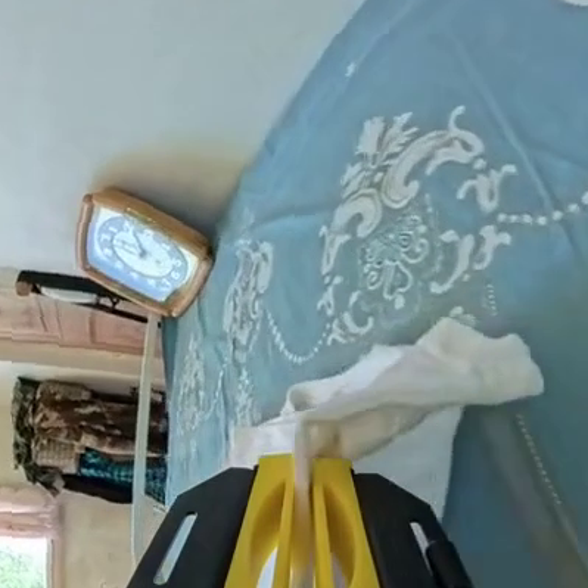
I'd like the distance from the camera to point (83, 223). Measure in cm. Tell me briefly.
113.1 cm, roughly.
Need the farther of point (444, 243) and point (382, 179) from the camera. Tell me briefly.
Point (382, 179) lies farther out.
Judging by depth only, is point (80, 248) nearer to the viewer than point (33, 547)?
Yes.
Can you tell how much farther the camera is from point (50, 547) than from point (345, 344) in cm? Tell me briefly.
Roughly 207.5 cm.
